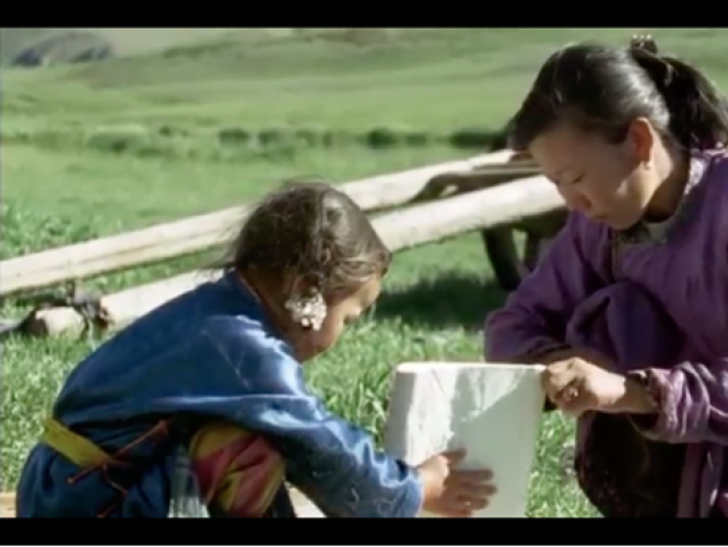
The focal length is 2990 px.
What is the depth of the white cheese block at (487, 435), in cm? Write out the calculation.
Edges: (384, 437), (537, 437)
Actual span ~ 22.9 cm
Span in the image = 537 - 384 = 153 px
Distance from the camera = focal length * actual span / span in the image = 2990 * 22.9 / 153 = 447.5 cm
